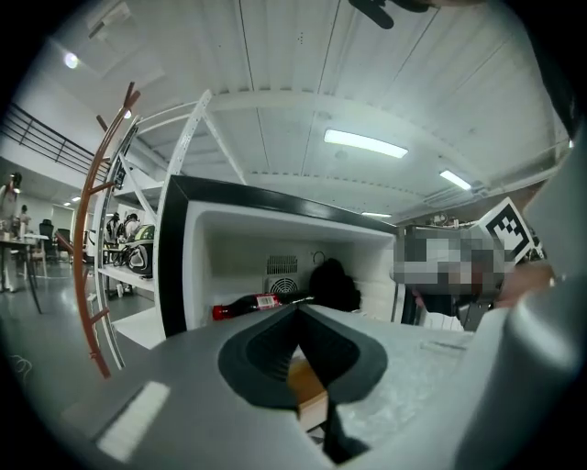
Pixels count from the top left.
Q: In the actual world, the spot at <304, 175> is how far from the spot at <251, 180>? Use centimetres. No need to be exact. Spell it out.
A: One hundred twenty-five centimetres
Q: The spot at <304, 175> is how far from the camera? Use centimetres. No need to be exact. Spell it out.
A: Two hundred ninety-seven centimetres
Q: The spot at <337, 117> closer than the spot at <387, 302>? (yes/no)
A: No
